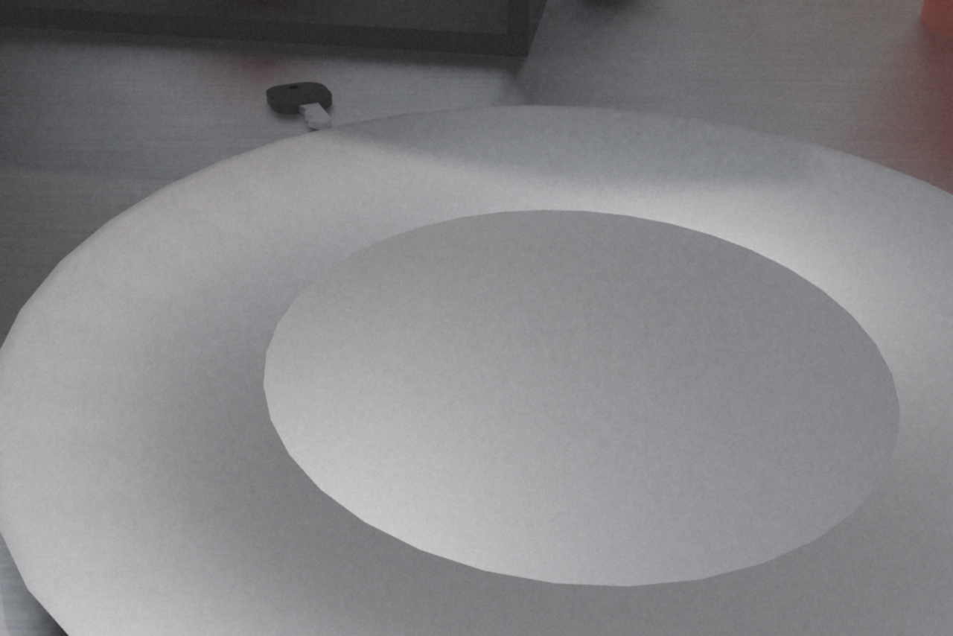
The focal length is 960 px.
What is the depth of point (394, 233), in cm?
26.7
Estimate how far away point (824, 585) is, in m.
0.159
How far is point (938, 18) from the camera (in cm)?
44.8
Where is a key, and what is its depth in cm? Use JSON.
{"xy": [302, 102], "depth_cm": 35.4}
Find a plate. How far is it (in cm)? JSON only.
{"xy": [495, 389], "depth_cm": 20.8}
